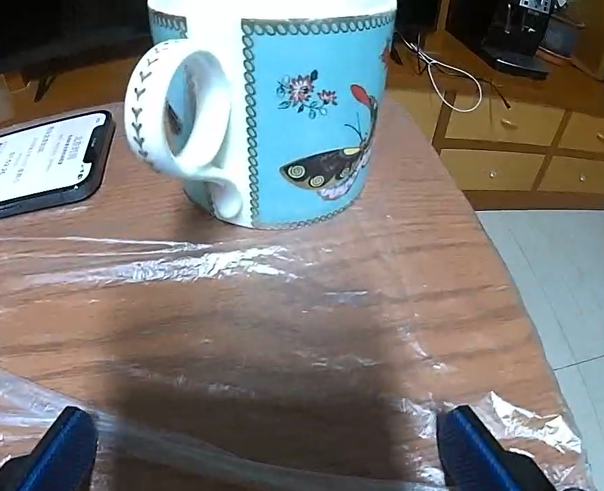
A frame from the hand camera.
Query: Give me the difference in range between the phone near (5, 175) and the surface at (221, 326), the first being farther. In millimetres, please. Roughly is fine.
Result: Roughly 40 mm.
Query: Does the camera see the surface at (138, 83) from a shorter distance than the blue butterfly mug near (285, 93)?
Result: Yes.
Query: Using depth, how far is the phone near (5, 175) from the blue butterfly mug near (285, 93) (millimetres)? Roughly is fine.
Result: Roughly 151 mm.
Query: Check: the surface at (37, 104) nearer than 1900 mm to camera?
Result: Yes.
